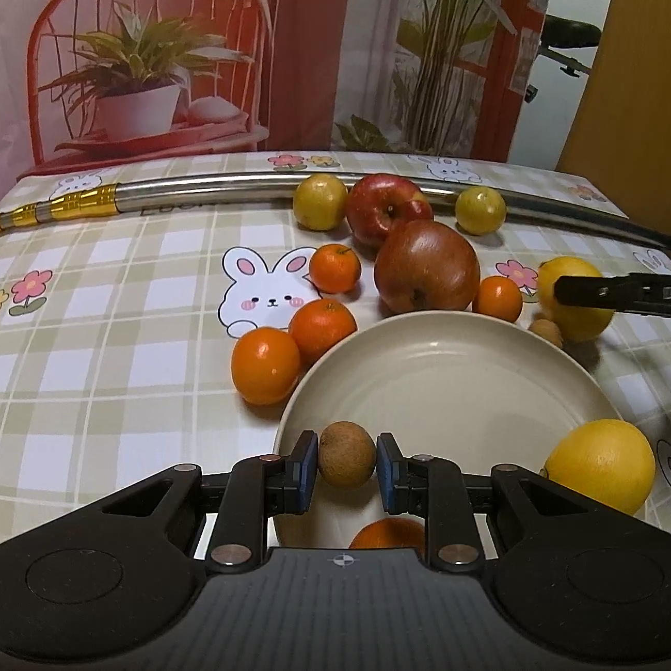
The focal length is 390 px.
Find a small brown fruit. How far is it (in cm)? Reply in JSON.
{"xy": [345, 448], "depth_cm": 13.4}
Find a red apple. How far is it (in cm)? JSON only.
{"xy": [382, 201], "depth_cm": 26.0}
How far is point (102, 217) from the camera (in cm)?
30.3
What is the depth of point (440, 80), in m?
0.571
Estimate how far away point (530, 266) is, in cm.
31.1
